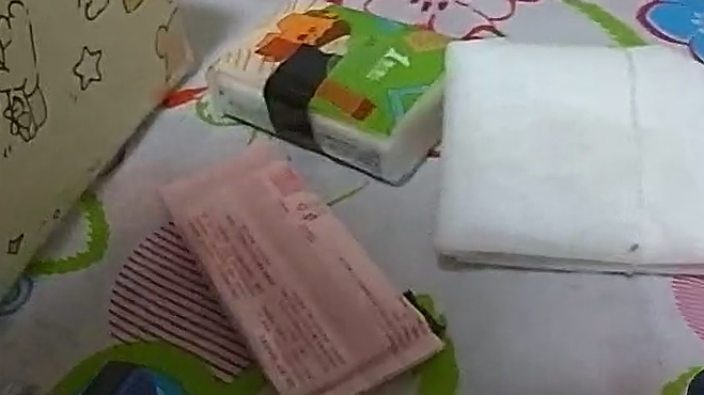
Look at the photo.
A grasp on the pink packet requires a jaw opening of about 3.7 centimetres.
The pink packet lies at roughly 15.1 centimetres from the camera.
The photo places the white cloth at [582, 158] at a depth of 17.1 centimetres.
From the white cloth at [582, 158] to the pink packet at [327, 327] it is 7.9 centimetres.
